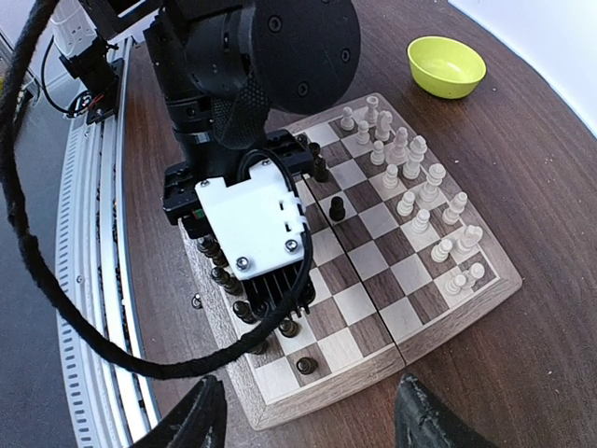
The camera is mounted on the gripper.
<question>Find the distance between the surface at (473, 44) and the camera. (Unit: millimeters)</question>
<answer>Approximately 456 millimeters.</answer>
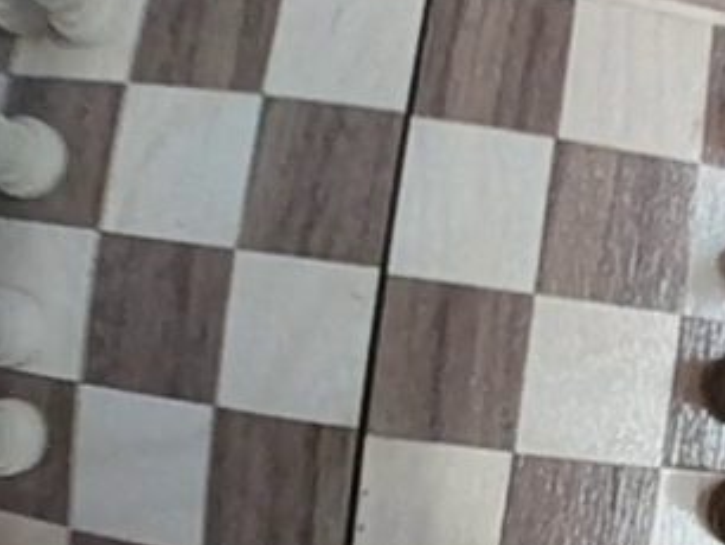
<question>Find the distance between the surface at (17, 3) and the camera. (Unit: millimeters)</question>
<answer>Approximately 151 millimeters.</answer>
